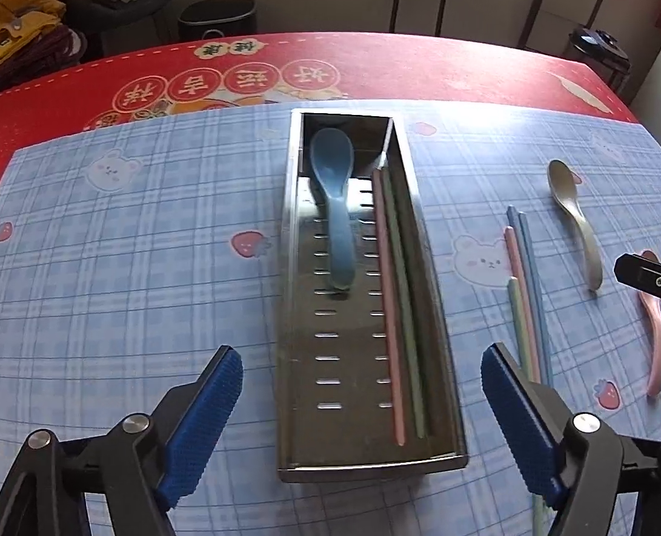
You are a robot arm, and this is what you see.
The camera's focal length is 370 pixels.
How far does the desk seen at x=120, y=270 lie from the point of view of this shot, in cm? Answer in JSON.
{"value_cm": 26}
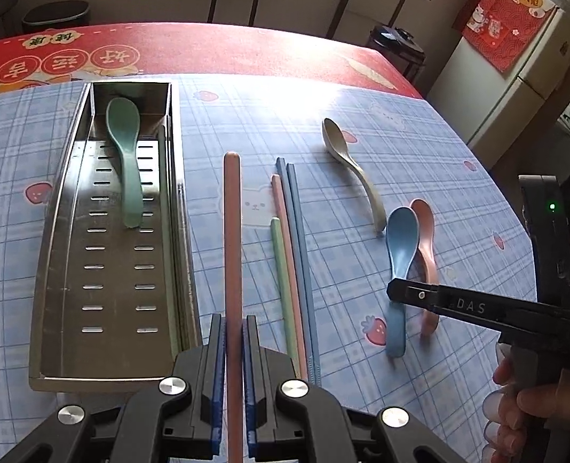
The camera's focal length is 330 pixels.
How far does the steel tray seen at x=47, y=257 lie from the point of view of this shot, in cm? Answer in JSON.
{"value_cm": 16}
